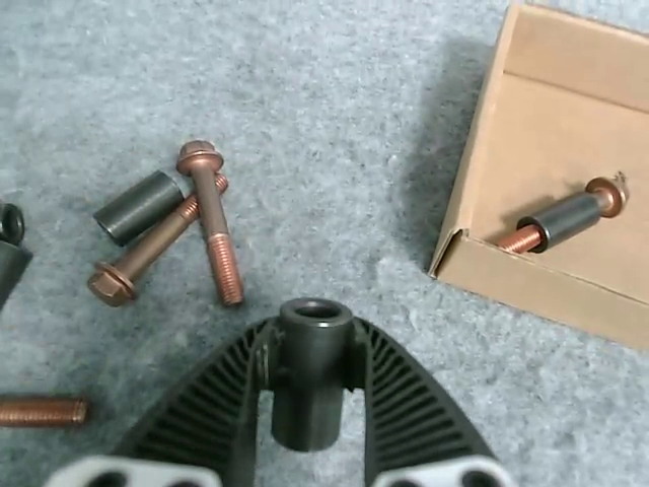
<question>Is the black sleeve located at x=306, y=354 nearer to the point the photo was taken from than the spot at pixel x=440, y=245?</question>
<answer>yes</answer>
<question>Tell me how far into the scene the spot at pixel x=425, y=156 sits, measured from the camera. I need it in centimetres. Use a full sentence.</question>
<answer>Measured from the camera, the spot at pixel x=425, y=156 is 23.4 cm away.</answer>
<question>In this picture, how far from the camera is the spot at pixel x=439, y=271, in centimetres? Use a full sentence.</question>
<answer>The estimated depth of the spot at pixel x=439, y=271 from the camera is 19.3 cm.</answer>
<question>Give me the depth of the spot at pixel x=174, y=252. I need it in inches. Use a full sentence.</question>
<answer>Relative to the camera, the spot at pixel x=174, y=252 sits at a depth of 7.7 in.</answer>
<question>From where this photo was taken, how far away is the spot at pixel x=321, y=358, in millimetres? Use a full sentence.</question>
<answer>From the lens, the spot at pixel x=321, y=358 is about 116 mm away.</answer>
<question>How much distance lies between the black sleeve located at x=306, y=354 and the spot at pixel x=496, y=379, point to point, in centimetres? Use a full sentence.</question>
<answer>distance from the black sleeve located at x=306, y=354 to the spot at pixel x=496, y=379 is roughly 9.7 cm</answer>
